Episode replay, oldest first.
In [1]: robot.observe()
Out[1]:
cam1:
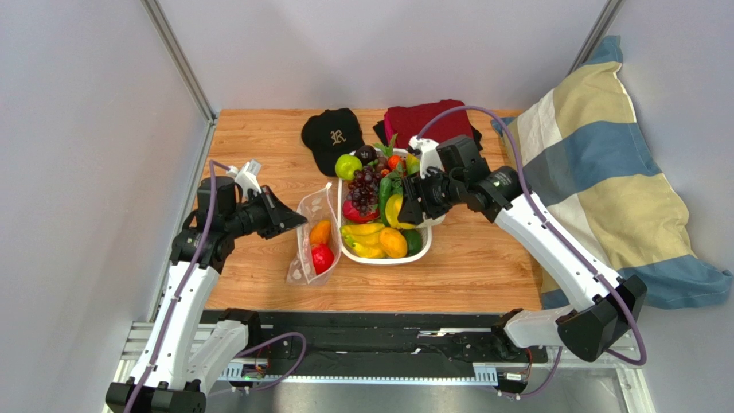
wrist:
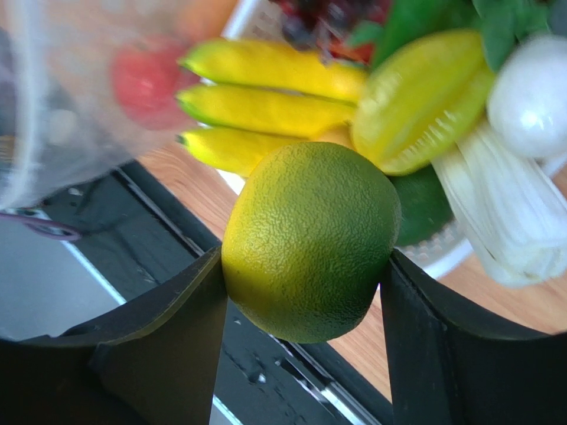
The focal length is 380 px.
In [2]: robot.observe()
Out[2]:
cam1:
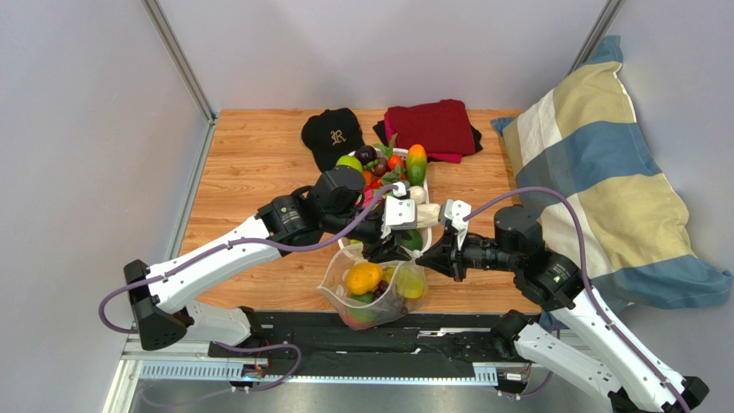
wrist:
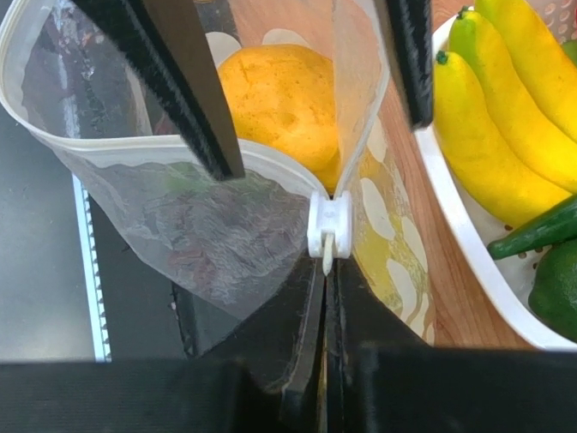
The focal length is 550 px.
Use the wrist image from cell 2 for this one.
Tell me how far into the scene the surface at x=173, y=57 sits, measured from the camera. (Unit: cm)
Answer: around 10.3cm
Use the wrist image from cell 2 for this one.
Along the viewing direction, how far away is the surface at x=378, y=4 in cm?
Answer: around 10.2cm
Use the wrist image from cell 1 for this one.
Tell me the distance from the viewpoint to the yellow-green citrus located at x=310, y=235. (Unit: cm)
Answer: around 11.4cm
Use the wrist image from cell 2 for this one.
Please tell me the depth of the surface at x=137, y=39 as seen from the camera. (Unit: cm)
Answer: around 9.8cm
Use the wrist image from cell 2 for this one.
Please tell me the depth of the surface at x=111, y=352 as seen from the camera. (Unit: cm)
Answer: around 41.5cm
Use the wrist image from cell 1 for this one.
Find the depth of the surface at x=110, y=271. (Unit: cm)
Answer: around 49.1cm
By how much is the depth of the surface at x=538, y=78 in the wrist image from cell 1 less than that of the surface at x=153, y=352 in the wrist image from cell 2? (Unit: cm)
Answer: 23.8cm
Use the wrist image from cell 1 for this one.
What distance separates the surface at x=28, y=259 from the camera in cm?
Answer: around 55.0cm
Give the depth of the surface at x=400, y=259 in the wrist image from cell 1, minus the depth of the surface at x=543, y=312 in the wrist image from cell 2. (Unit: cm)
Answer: -18.9cm
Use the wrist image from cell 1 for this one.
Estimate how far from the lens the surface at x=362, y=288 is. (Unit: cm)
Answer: around 12.2cm
